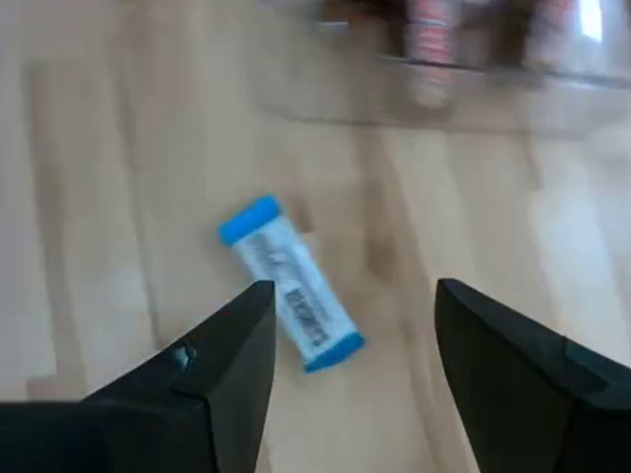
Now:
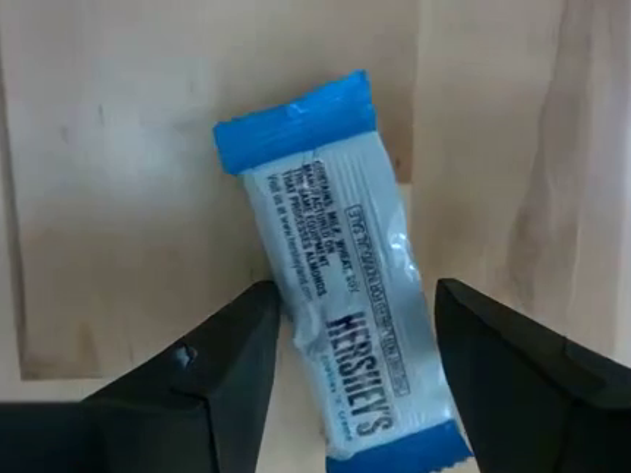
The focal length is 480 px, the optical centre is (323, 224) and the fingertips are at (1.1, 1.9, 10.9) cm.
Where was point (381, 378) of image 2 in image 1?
[316, 316]
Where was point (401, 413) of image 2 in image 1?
[330, 332]
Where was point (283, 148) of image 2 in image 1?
[246, 230]
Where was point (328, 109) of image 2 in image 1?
[261, 212]
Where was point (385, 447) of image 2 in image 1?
[328, 350]
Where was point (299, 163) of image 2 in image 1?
[253, 234]
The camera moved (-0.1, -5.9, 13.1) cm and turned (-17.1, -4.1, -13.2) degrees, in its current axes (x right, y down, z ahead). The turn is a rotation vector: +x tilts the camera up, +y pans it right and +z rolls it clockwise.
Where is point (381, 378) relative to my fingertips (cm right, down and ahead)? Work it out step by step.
In image 1: (316, 316)
Lens distortion: small
Corrected for the turn = (316, 316) rotated by (17.1, 4.1, 13.2) degrees = (346, 173)
Parallax in y = 173 − 378 = -205 px
Pixels from centre = 173 − 224 = -51 px
Depth = (focal length × move down − pixels from centre × move ahead) ÷ parallax = (480 × (-5.9) − (-51) × 13.1) ÷ (-205) = (-2832 − (-668.1)) ÷ (-205) = -2163.9 ÷ (-205) = 10.6 cm
Right of the camera = (x − centre x) × depth ÷ focal length = (381 − 323) × 10.6 ÷ 480 = 1.3 cm
Down from the camera = (y − centre y) × depth ÷ focal length = (378 − 224) × 10.6 ÷ 480 = 3.4 cm
From the fingertips = (right, down, depth) − fingertips = (1.3, 3.4, 10.6) − (1.1, 1.9, 10.9) = (0.2, 1.5, -0.3) cm
Would closing now pinch that exact spot? maybe
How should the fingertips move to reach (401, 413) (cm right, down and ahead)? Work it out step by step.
In image 1: (330, 332)
Lens distortion: small
Corrected for the turn = (330, 332) rotated by (17.1, 4.1, 13.2) degrees = (356, 191)
Parallax in y = 191 − 413 = -222 px
Pixels from centre = 191 − 224 = -33 px
Depth = (focal length × move down − pixels from centre × move ahead) ÷ parallax = (480 × (-5.9) − (-33) × 13.1) ÷ (-222) = (-2832 − (-432.3)) ÷ (-222) = -2399.7 ÷ (-222) = 10.8 cm
Right of the camera = (x − centre x) × depth ÷ focal length = (401 − 323) × 10.8 ÷ 480 = 1.8 cm
Down from the camera = (y − centre y) × depth ÷ focal length = (413 − 224) × 10.8 ÷ 480 = 4.3 cm
From the fingertips = (right, down, depth) − fingertips = (1.8, 4.3, 10.8) − (1.1, 1.9, 10.9) = (0.7, 2.4, -0.1) cm
Would closing now pinch that exact spot? no
